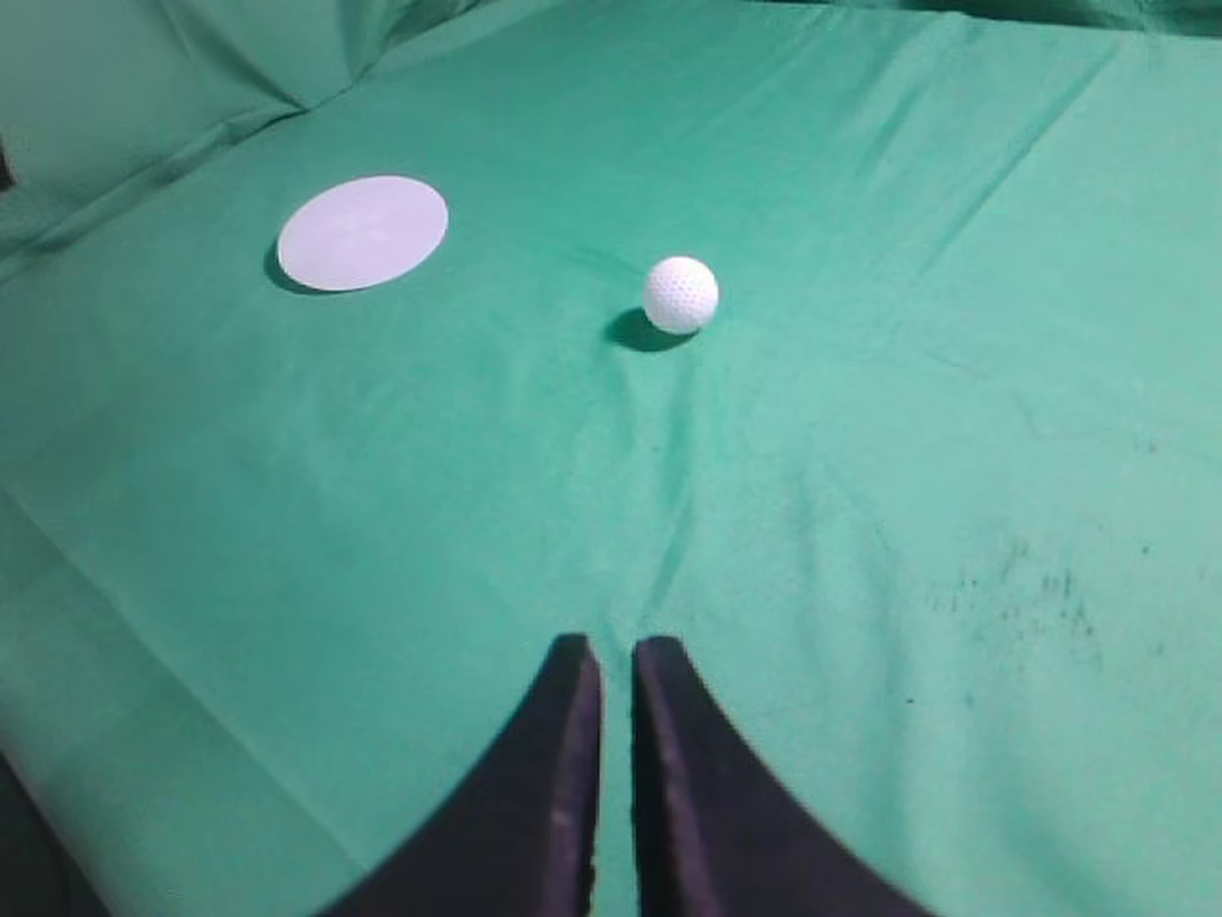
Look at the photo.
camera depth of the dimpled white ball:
19 inches
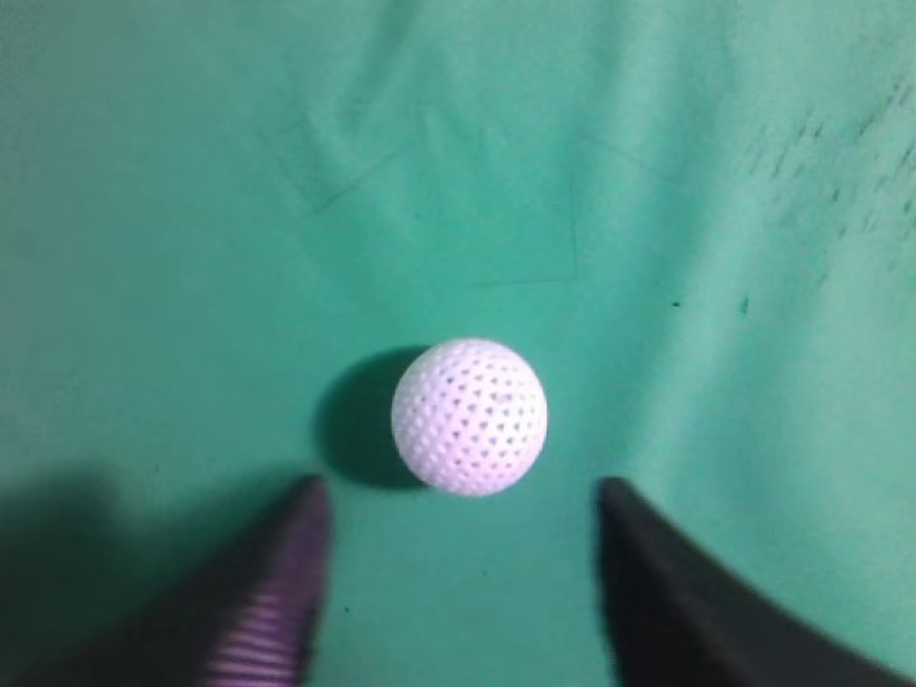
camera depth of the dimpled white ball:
6 inches
